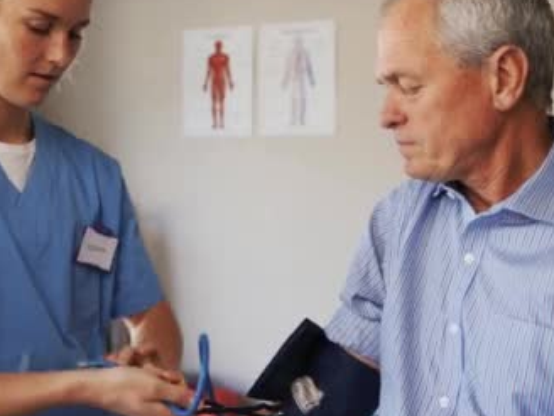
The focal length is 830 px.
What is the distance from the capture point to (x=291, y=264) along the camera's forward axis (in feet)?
11.0

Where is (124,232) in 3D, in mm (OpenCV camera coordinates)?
(-276, 44, 1509)

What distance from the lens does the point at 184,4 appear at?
3.50 meters

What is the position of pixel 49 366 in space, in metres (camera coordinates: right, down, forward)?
(-0.35, 0.25, 1.31)

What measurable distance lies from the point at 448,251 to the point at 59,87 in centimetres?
284

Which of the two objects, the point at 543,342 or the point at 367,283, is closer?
the point at 543,342

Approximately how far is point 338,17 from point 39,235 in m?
2.13

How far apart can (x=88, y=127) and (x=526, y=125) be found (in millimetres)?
2772

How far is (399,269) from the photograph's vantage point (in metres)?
1.31

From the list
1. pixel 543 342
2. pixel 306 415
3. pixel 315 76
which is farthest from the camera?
pixel 315 76

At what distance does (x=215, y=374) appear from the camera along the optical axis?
11.5 feet

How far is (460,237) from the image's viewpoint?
4.18 feet

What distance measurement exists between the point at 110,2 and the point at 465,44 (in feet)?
9.02

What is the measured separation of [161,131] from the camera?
140 inches

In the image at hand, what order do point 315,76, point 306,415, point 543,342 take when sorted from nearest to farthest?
point 543,342 → point 306,415 → point 315,76

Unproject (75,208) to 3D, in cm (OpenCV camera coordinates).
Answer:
(-34, 0, 141)

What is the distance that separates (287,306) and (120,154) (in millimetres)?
1004

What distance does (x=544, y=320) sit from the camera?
44.3 inches

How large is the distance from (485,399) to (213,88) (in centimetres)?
247

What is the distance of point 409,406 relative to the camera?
1.24 meters

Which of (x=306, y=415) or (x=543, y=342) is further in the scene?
(x=306, y=415)

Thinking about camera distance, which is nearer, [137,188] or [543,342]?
[543,342]

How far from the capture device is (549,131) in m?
1.27
